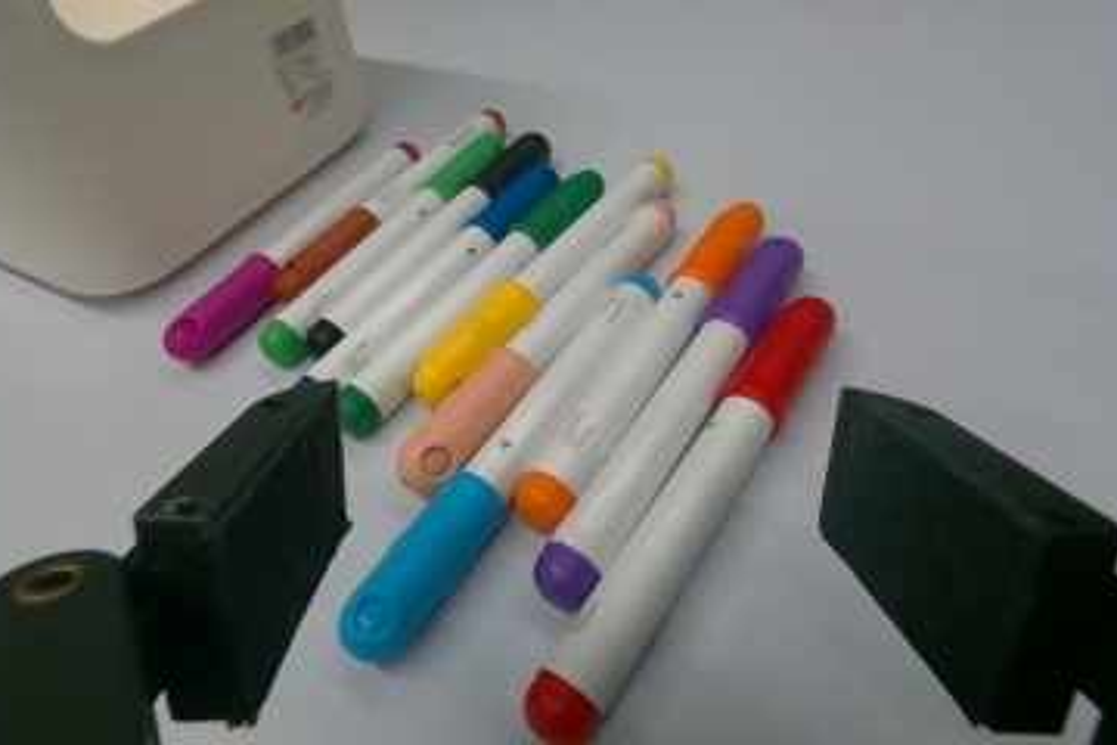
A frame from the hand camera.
Say the depth of the red-capped marker at 684,513. Report lengths in inches. Answer: 6.2 inches.
Say the depth of the purple-capped marker at 653,423. Report lengths in inches. Answer: 6.9 inches.
Say the depth of the light blue-capped marker at 423,566. Report lengths in inches. Answer: 6.1 inches.
Say the depth of the magenta-capped marker at 224,311. Report lengths in inches. Answer: 9.3 inches.
What is the distance between the purple-capped marker at 653,423 and the red-capped marker at 684,513, measured point to point in inches? Answer: 1.1 inches.
